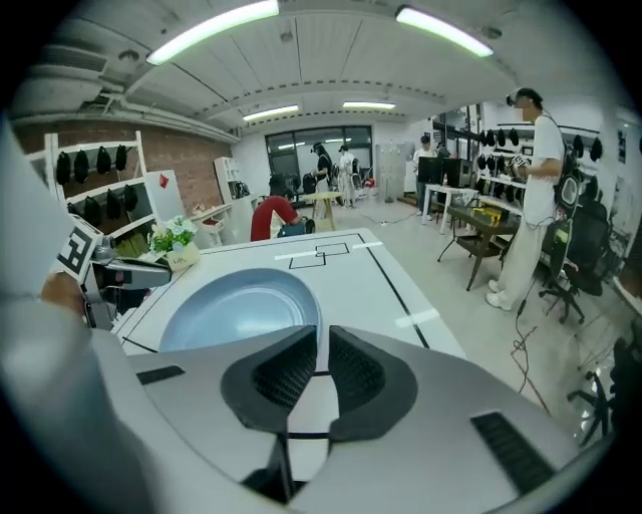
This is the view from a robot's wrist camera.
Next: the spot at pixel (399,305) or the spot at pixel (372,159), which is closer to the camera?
the spot at pixel (399,305)
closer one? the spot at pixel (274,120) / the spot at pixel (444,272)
the spot at pixel (444,272)
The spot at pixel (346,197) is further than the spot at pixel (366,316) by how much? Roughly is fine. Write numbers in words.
three hundred seventy-eight centimetres
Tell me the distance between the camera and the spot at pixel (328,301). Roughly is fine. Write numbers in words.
twenty-eight centimetres
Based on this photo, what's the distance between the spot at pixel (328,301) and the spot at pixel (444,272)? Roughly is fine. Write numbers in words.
one hundred seventy-nine centimetres
